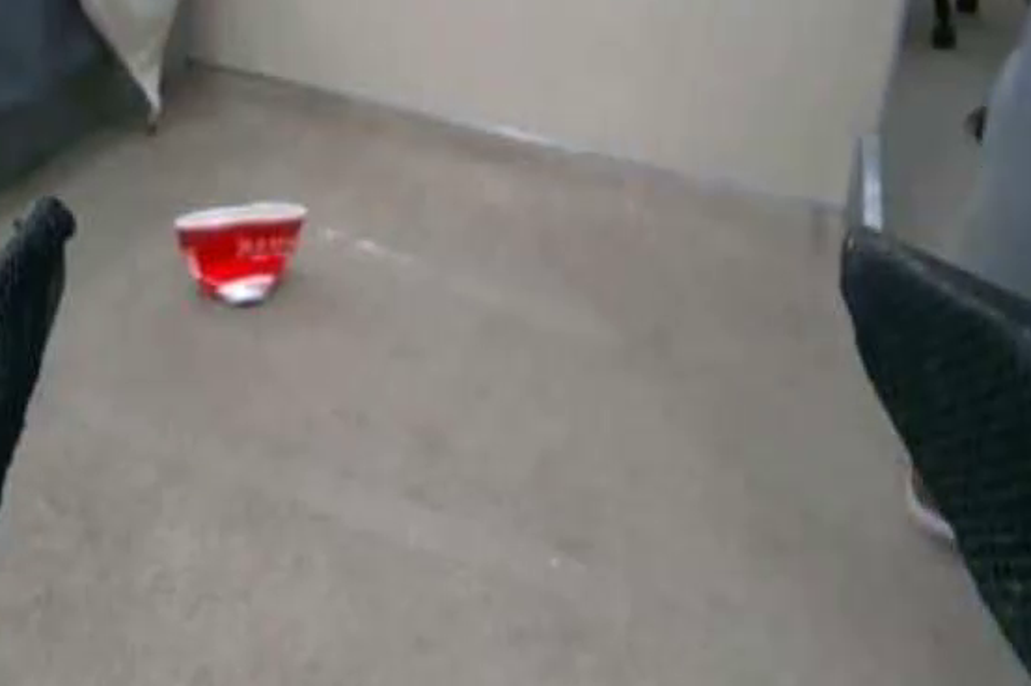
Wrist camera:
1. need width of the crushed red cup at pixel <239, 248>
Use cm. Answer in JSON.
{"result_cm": 13.0}
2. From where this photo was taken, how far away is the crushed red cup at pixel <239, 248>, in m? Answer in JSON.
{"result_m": 1.129}
